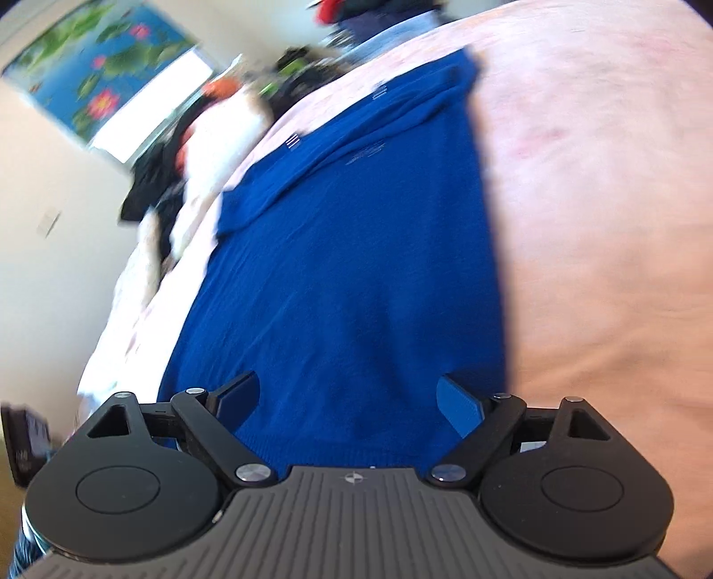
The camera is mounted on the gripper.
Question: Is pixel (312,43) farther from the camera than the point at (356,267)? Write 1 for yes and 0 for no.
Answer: 1

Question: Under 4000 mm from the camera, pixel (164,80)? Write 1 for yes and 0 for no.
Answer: 1

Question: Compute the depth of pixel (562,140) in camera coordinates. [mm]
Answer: 184 mm.

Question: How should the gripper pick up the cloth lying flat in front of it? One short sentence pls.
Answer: Pinch a single edge or corner gently and lift slowly so it doesn't bunch up.

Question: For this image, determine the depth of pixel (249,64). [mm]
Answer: I'd estimate 1886 mm.

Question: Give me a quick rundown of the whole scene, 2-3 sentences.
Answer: A blue piece of fabric is laid out on a pale pinkish, patterned surface, with the black gripper at the bottom of the frame. More clothes or fabric items are piled in the blurry background. A colorful floral picture is visible at the upper left.

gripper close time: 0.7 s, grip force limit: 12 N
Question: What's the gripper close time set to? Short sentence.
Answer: The gripper close time is 0.7 s.

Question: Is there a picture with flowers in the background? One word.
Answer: Yes

